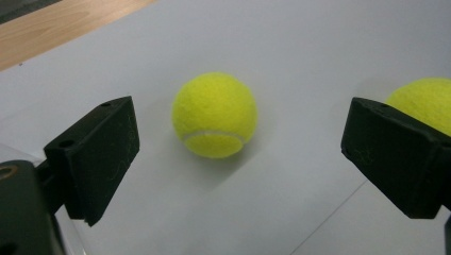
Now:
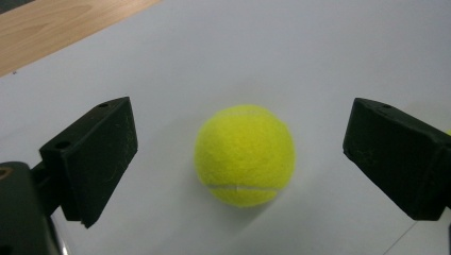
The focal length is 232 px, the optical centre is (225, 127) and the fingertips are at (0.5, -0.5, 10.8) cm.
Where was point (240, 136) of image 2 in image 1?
[206, 90]
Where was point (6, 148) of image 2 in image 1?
[7, 127]
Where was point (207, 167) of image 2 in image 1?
[181, 118]
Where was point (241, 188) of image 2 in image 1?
[208, 133]
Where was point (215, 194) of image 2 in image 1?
[189, 145]
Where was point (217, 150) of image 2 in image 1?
[188, 102]
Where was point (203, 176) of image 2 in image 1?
[178, 128]
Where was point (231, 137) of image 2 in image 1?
[199, 91]
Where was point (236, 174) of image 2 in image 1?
[203, 120]
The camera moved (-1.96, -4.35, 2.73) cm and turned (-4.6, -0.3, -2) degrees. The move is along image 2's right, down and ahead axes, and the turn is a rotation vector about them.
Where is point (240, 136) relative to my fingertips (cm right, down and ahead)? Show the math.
Match in image 1: (206, 90)
Lens distortion: small
Without the rotation = (206, 90) rotated by (4.6, 0.3, 2) degrees = (209, 70)
Shift in y = 70 - 136 = -66 px
Pixels from centre = 70 - 127 = -57 px
Depth = (focal length * move down - pixels from centre * move ahead) / shift = (232 * (-4.35) - (-57) * 2.73) / (-66) = (-1009.2 - (-155.61)) / (-66) = -853.59 / (-66) = 12.9 cm
Right of the camera = (x - centre x) * depth / focal length = (240 - 225) * 12.9 / 232 = 0.8 cm
Down from the camera = (y - centre y) * depth / focal length = (136 - 127) * 12.9 / 232 = 0.5 cm
From the fingertips = (right, down, depth) - fingertips = (0.8, 0.5, 12.9) - (0.5, -0.5, 10.8) = (0.3, 1.0, 2.1) cm
Is that point where the fingertips would close? no
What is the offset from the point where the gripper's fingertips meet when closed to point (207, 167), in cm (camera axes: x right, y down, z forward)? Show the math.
Match in image 1: (181, 118)
Lens distortion: small
Without the rotation = (181, 118) rotated by (4.6, 0.3, 2) degrees = (183, 98)
Shift in y = 98 - 167 = -69 px
Pixels from centre = 98 - 127 = -29 px
Depth = (focal length * move down - pixels from centre * move ahead) / shift = (232 * (-4.35) - (-29) * 2.73) / (-69) = (-1009.2 - (-79.17)) / (-69) = -930.03 / (-69) = 13.5 cm
Right of the camera = (x - centre x) * depth / focal length = (207 - 225) * 13.5 / 232 = -1.0 cm
Down from the camera = (y - centre y) * depth / focal length = (167 - 127) * 13.5 / 232 = 2.3 cm
From the fingertips = (right, down, depth) - fingertips = (-1.0, 2.3, 13.5) - (0.5, -0.5, 10.8) = (-1.5, 2.8, 2.7) cm
Is that point where the fingertips would close? no
